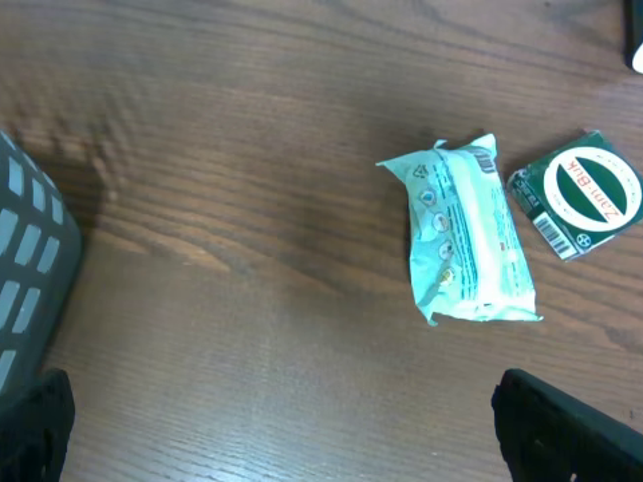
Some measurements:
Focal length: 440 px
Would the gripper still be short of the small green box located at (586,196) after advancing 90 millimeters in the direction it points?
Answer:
Yep
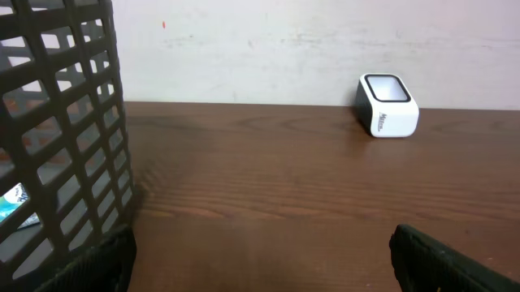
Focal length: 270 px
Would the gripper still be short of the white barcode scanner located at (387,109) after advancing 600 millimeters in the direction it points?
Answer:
Nope
